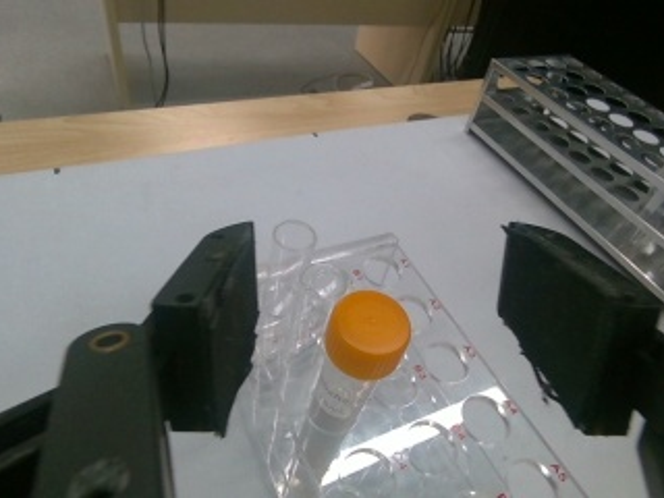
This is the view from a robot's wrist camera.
Operator: What width must the gripper clear to close on the orange cap?
Robot: approx. 0.8 in
Operator: I want the one farther from the camera, the orange cap or the metal tube rack at x=542, y=131.
Robot: the metal tube rack
